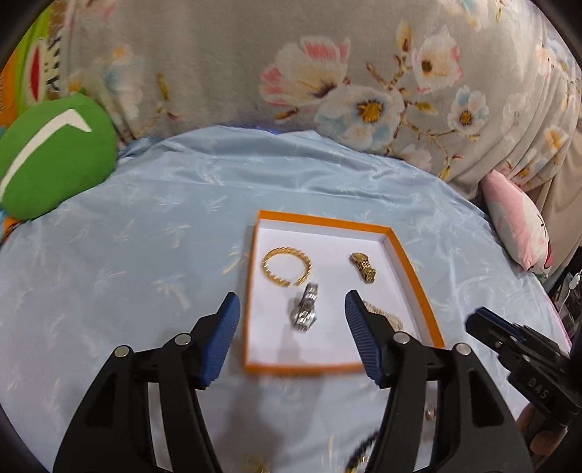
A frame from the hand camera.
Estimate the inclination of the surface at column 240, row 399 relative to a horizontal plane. approx. 0 deg
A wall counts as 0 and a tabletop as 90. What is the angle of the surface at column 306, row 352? approx. 89 deg
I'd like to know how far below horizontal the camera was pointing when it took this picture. approx. 40 deg
